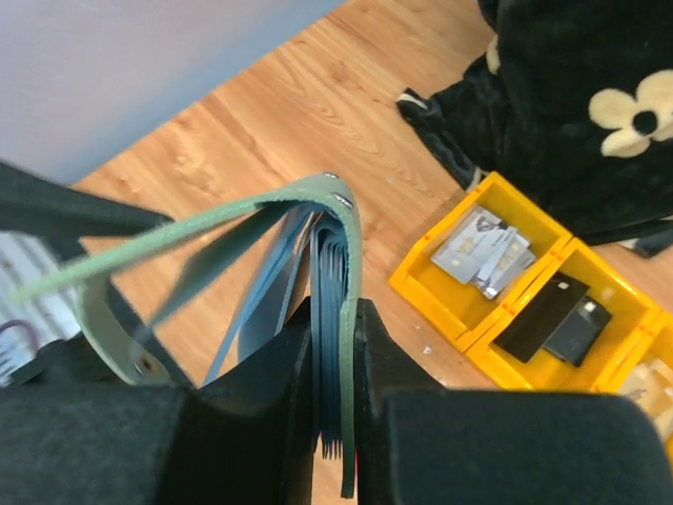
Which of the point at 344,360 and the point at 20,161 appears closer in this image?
the point at 344,360

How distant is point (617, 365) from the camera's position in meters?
0.452

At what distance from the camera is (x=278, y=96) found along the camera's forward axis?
670 mm

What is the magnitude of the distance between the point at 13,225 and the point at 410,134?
556 millimetres

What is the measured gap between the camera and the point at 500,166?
0.539m

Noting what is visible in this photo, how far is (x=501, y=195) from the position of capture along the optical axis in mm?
537

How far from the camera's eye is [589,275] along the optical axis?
1.679 ft

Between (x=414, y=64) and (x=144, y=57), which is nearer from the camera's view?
(x=144, y=57)

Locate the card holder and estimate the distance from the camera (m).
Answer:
(339, 262), 0.113 m

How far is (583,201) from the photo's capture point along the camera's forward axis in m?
0.517

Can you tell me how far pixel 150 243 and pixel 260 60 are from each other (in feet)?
2.081

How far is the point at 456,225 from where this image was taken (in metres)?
0.557

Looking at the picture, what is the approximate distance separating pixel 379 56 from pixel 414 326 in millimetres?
422

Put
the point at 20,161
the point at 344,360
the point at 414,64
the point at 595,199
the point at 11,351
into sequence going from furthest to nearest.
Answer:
the point at 414,64 > the point at 20,161 > the point at 11,351 > the point at 595,199 > the point at 344,360

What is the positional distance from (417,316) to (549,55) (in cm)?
31.6

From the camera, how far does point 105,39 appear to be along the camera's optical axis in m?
0.541

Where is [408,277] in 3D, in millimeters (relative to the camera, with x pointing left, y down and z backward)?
(-84, 29, -522)

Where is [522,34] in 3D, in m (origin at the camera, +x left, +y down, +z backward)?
(-0.183, -0.215, -0.433)
